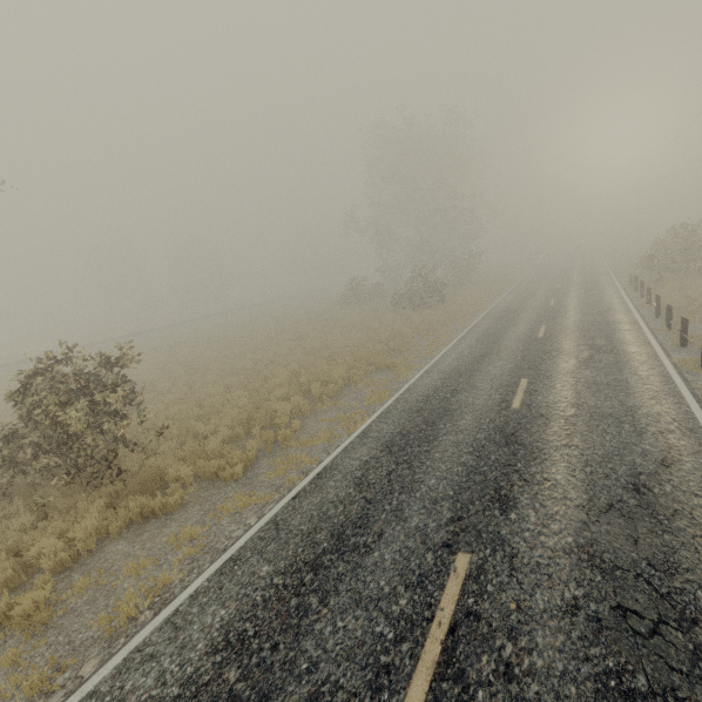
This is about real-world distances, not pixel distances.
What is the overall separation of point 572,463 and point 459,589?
3665mm

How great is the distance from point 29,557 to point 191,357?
17170 mm

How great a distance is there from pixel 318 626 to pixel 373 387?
9195 millimetres

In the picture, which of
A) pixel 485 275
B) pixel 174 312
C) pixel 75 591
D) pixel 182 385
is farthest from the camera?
pixel 174 312

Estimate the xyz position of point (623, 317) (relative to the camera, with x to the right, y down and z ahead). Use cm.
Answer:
(1229, -150, 1697)

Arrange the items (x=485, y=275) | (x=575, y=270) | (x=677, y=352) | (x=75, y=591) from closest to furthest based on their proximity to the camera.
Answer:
(x=75, y=591), (x=677, y=352), (x=575, y=270), (x=485, y=275)

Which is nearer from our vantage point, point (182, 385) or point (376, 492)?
point (376, 492)

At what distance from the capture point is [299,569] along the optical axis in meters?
5.57

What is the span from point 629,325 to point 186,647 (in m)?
18.1

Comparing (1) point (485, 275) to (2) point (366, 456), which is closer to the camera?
(2) point (366, 456)

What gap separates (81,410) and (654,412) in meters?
13.1

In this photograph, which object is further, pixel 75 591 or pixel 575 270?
pixel 575 270

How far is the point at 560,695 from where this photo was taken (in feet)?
11.6

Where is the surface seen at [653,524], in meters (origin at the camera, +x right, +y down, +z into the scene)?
(4.34, 2.49, 5.39)

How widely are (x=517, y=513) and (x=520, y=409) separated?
13.3 ft

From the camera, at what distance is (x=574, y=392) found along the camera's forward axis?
9959 millimetres

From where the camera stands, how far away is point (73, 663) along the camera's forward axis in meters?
4.93

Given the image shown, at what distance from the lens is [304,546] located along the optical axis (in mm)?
6048

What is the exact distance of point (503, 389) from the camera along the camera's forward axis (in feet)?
35.8

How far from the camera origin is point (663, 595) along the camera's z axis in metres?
4.36
